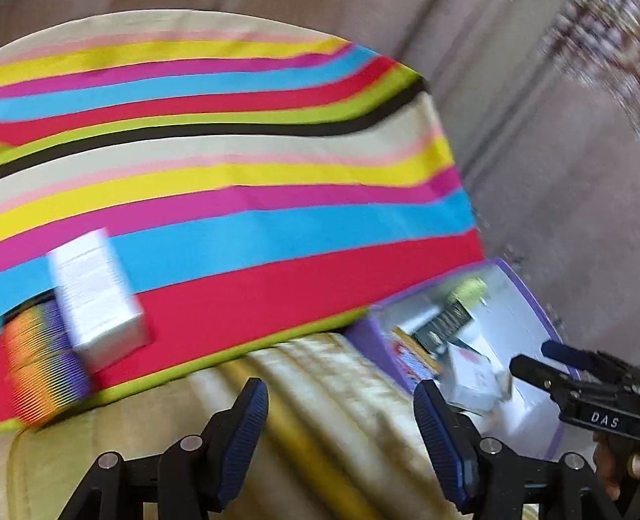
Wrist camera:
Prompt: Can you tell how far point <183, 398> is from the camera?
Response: 140 mm

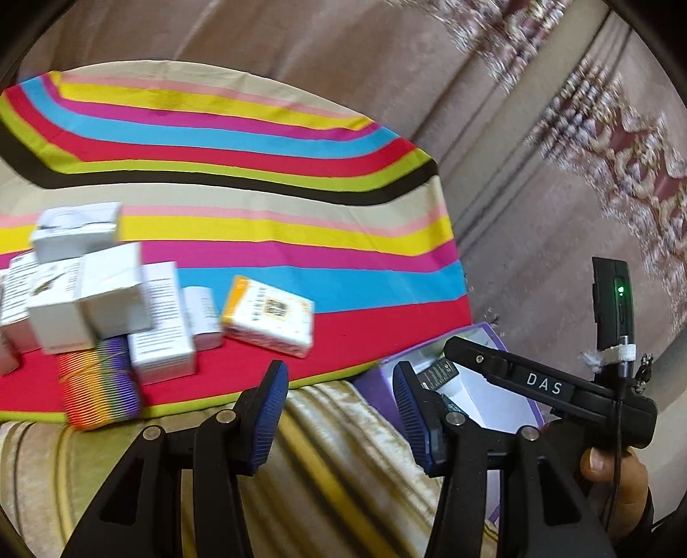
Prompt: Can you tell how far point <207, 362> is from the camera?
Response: 177 mm

